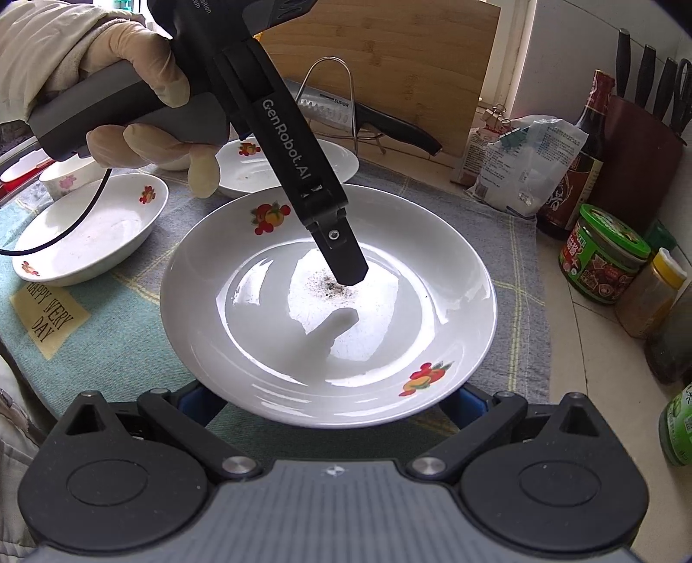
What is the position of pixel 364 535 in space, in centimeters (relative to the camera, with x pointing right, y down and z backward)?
(0.5, 3.7, -4.0)

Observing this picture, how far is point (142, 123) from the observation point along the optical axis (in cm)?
12.2

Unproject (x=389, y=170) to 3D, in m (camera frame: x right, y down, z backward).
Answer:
(0.072, -0.167, -0.404)

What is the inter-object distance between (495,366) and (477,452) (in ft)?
0.54

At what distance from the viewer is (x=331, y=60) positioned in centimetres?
37.6

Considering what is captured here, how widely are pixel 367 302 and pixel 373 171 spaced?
286 millimetres

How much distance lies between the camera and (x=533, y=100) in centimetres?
34.8

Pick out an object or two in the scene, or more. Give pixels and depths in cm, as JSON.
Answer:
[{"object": "shallow dish", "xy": [91, 230], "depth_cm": 26.2}]

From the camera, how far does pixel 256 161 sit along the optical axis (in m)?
0.39

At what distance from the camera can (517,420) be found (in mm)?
74

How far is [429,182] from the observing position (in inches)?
16.48

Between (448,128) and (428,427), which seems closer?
(428,427)

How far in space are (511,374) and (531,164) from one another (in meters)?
0.28

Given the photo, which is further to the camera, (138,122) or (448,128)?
(448,128)

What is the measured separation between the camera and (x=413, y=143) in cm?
37.1

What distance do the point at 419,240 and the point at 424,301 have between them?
1.68 inches

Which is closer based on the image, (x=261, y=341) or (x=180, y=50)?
(x=180, y=50)

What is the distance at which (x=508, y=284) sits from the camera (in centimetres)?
27.0
